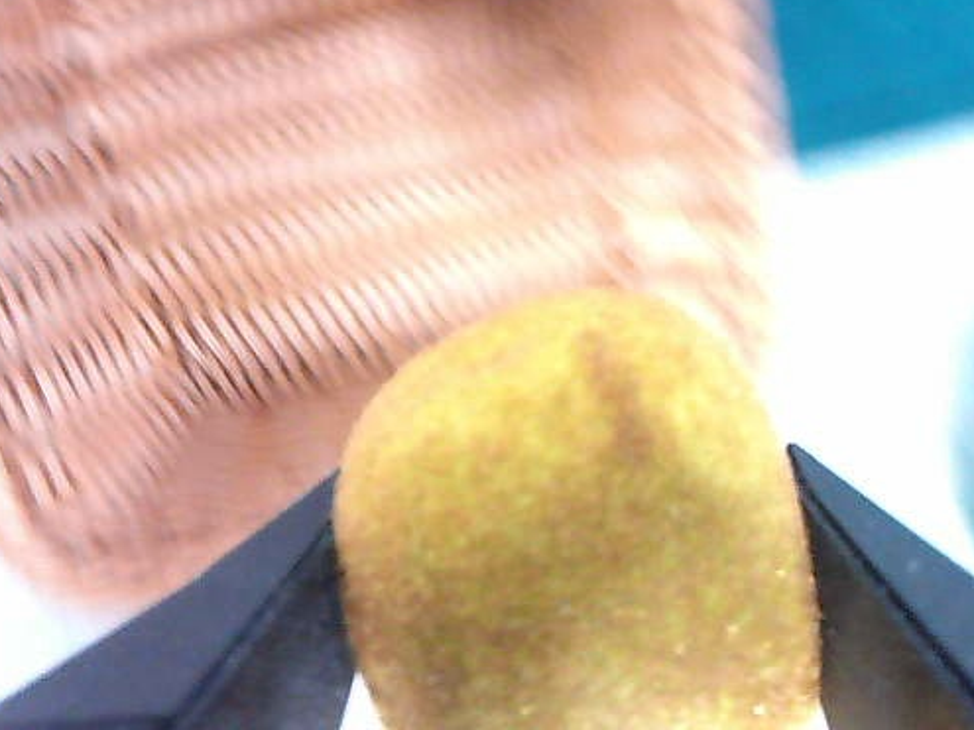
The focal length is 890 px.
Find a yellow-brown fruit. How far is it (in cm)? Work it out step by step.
Pixel: (571, 514)
Edges: (335, 509), (801, 509)
Span in pixels = 801 - 335 = 466 px
Actual span: about 4.9 cm
Distance from the camera = focal length * actual span / span in pixels = 890 * 4.9 / 466 = 9.4 cm
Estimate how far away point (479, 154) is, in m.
0.252
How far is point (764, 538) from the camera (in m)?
0.090
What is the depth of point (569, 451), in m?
0.088
